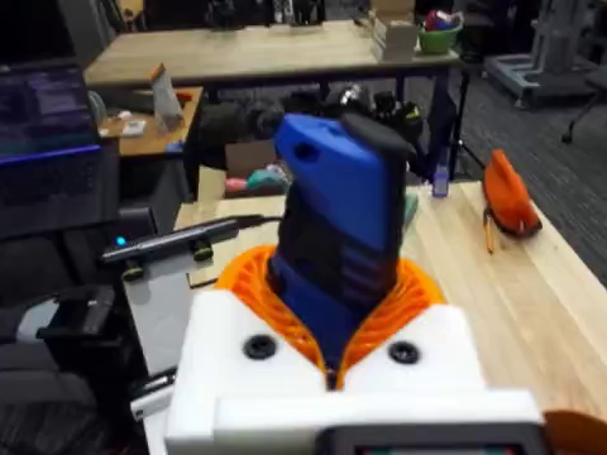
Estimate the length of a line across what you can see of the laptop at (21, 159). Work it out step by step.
Physical size ≈ 38.5 cm
Opposite edges: (12, 70), (30, 234)
Apparent size = √((30 − 12)² + (234 − 70)²) = 165 px
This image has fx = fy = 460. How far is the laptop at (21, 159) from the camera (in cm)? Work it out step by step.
Depth = focal length × physical size / apparent size = 460 × 38.5 / 165 = 107.3 cm
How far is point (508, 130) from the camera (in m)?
3.283
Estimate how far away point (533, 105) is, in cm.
363.7
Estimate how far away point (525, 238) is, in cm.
89.7
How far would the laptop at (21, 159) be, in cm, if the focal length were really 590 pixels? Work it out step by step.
Depth = focal length × physical size / apparent size = 590 × 38.5 / 165 = 137.7 cm
